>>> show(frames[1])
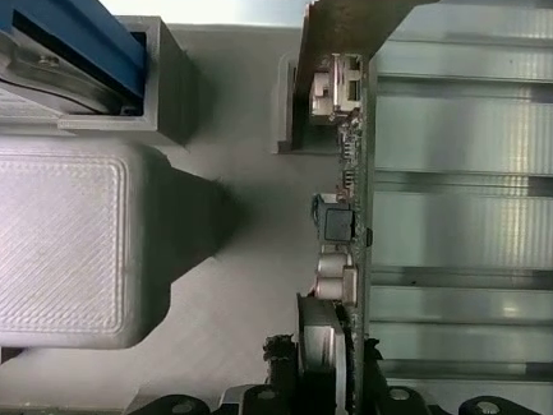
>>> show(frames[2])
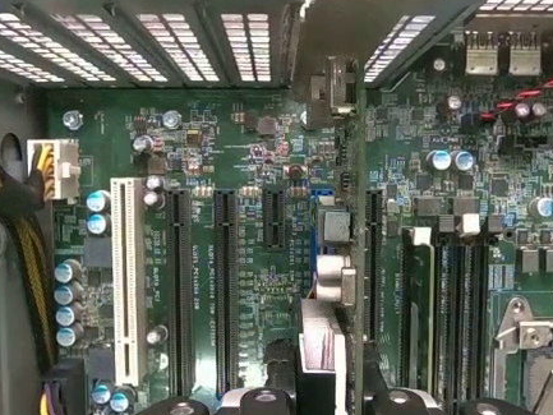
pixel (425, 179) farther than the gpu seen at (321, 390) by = 99 mm.
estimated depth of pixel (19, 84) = 202 mm.
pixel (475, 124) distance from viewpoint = 209 mm.
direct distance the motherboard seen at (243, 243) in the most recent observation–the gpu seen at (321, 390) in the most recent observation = 107 mm.
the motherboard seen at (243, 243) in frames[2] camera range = 218 mm.
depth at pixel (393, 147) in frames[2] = 217 mm.
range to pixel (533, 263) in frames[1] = 209 mm.
